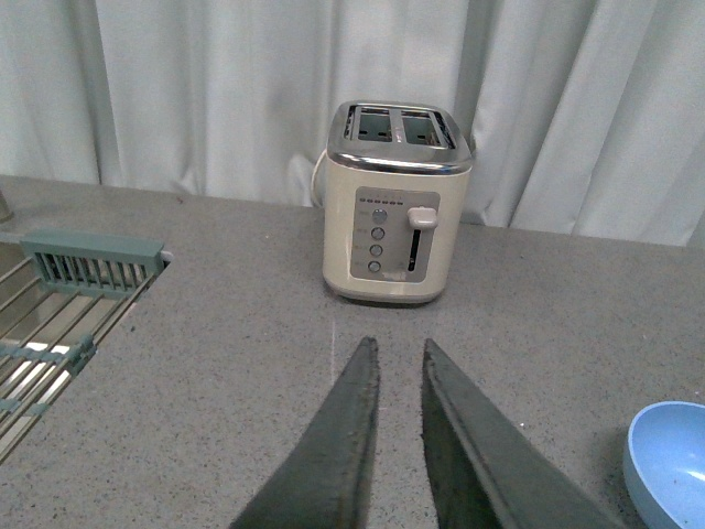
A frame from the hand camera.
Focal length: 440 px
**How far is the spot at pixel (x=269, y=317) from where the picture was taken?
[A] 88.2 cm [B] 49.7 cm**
[B] 49.7 cm

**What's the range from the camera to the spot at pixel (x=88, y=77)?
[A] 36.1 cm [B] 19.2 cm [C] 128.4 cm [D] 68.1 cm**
[D] 68.1 cm

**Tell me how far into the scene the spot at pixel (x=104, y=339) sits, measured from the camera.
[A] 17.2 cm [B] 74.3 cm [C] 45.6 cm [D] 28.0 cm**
[C] 45.6 cm

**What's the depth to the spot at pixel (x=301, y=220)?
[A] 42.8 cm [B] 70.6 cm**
[B] 70.6 cm

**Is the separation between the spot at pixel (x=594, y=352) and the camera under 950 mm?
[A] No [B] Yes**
[B] Yes

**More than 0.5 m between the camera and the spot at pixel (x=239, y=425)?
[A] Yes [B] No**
[B] No

